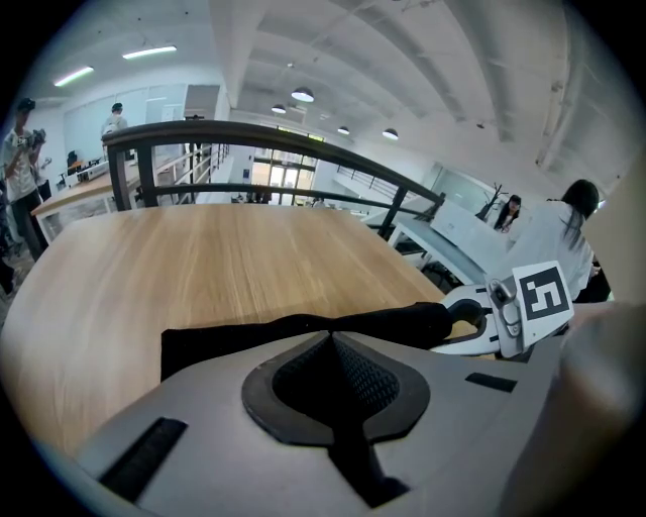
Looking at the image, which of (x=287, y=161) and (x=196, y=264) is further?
(x=287, y=161)

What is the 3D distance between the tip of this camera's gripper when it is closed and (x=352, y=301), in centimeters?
18.2

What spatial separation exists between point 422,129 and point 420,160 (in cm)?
109.3

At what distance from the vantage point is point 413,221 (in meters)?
1.098

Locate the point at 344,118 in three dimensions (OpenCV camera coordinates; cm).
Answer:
(70.4, -590.4, 520.1)

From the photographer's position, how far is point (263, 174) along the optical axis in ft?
18.473

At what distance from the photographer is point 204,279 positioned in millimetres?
220

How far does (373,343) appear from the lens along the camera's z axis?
0.087m

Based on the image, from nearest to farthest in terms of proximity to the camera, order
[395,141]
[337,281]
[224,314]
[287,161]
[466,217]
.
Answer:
[224,314], [337,281], [466,217], [395,141], [287,161]

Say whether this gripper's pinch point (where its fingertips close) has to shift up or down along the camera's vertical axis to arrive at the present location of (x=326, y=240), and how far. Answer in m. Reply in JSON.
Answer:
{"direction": "up", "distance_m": 0.099}

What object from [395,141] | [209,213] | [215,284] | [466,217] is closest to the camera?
[215,284]

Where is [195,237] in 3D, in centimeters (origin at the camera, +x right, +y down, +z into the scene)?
(-30.4, -4.3, 28.4)

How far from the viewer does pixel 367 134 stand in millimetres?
5404

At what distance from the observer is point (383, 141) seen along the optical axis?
5.047 meters

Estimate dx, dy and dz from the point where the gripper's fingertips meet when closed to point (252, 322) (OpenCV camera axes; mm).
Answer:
(-115, 41, 86)

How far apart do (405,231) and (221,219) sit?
40.44 inches

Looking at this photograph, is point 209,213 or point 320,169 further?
point 320,169

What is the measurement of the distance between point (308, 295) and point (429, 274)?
2.326m

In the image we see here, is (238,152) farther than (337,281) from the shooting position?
Yes

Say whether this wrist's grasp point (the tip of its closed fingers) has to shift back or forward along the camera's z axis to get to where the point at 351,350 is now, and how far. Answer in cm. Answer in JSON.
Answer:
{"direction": "back", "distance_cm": 2.5}

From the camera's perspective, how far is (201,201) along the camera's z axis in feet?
5.006

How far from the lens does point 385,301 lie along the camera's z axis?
0.310 meters

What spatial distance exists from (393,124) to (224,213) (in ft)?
22.688

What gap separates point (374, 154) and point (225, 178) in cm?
555.8

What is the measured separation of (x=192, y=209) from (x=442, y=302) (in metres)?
0.644

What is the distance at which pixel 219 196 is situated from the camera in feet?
6.906

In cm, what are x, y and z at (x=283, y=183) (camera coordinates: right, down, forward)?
(-196.7, -321.3, 616.8)
